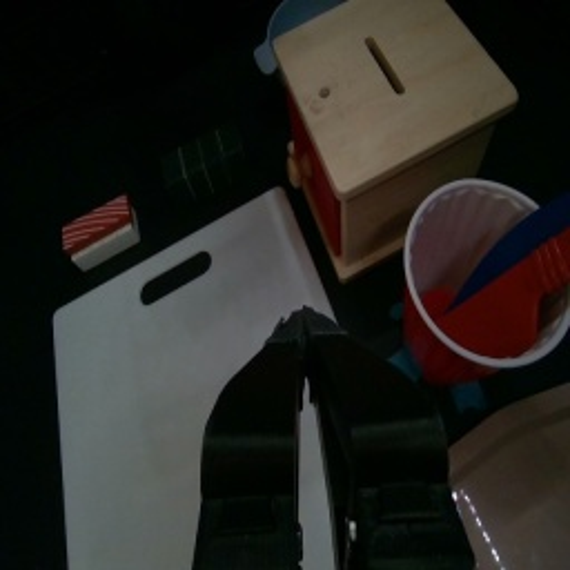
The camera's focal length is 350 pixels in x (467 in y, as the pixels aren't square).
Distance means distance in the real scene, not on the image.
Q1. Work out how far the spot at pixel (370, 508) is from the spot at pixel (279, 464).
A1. 1.9 cm

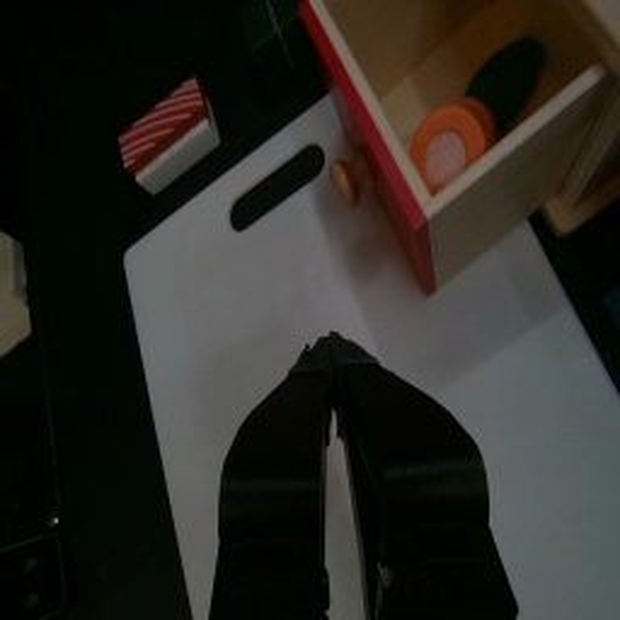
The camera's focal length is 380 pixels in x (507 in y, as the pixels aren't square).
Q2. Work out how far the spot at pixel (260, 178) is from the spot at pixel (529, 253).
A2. 18.3 cm

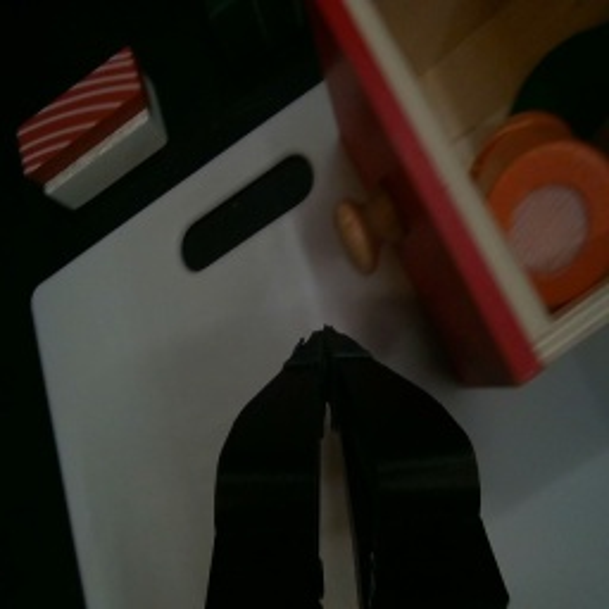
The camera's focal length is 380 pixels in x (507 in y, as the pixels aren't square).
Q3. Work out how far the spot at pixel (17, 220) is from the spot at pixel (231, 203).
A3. 13.5 cm

